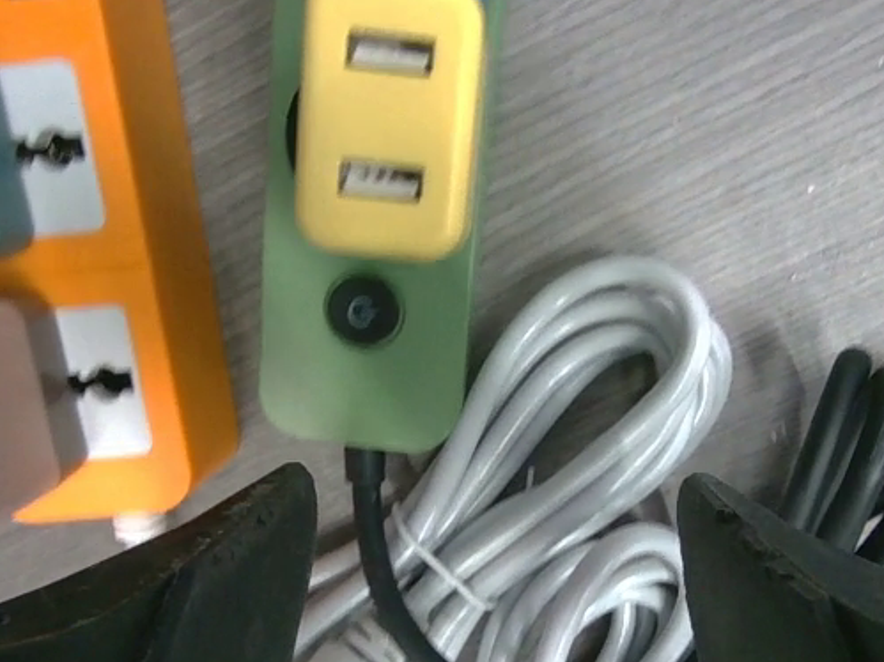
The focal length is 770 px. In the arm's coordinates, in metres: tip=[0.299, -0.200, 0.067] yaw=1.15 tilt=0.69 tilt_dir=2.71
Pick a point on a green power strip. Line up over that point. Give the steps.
Green power strip: pixel (372, 397)
Going straight down, the gripper lands at: (494, 440)
Gap right in the image ≈ -0.026 m
Gap up in the image ≈ 0.014 m
Image right, in the arm's axes = (cos(yaw), sin(yaw)) = (cos(1.15), sin(1.15)) = (0.408, 0.913)
Image up, in the arm's axes = (-sin(yaw), cos(yaw)) = (-0.913, 0.408)
Move = gap right × image right + gap up × image up = -0.026 × (0.408, 0.913) + 0.014 × (-0.913, 0.408) = (-0.023, -0.018) m
Target = tip + move = (0.299, -0.200) + (-0.023, -0.018) = (0.276, -0.218) m
Distance to move = √((-0.023)² + (-0.018)²) = 0.029 m
Lined up before moving (within 0.02 m)? 0.029 ≥ 0.02, so no
